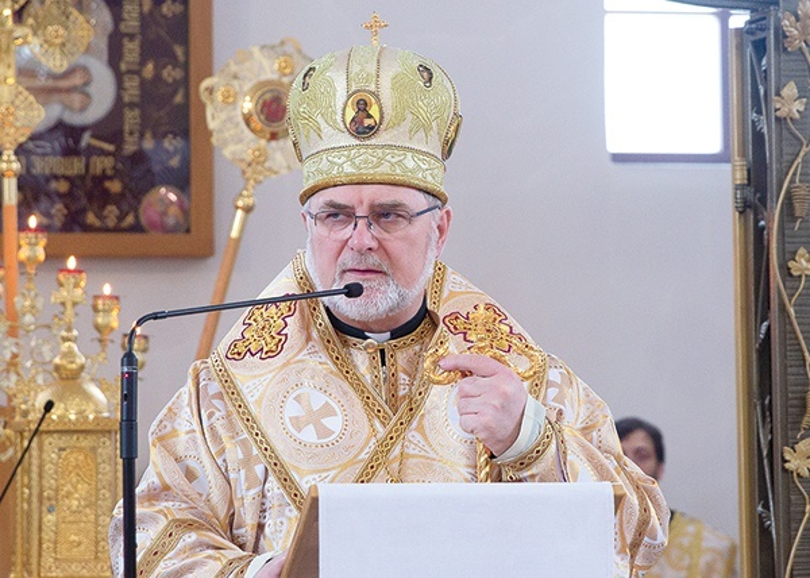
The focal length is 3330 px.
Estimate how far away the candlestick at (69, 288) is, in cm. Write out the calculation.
Opposite edges: (75, 257), (58, 328)
Actual span ≈ 25.5 cm
Span in pixels = √((75 - 58)² + (328 - 257)²) = 73 px
Depth = focal length · actual span / span in pixels = 3330 · 25.5 / 73 = 1163.2 cm
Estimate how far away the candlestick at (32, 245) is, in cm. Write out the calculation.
Opposite edges: (34, 214), (30, 276)
Actual span ≈ 21.5 cm
Span in pixels = √((34 - 30)² + (276 - 214)²) = 62 px
Depth = focal length · actual span / span in pixels = 3330 · 21.5 / 62 = 1154.8 cm
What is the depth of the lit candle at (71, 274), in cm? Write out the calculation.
Opposite edges: (71, 255), (71, 292)
Actual span ≈ 12.8 cm
Span in pixels = 292 - 255 = 37 px
Depth = focal length · actual span / span in pixels = 3330 · 12.8 / 37 = 1152.0 cm
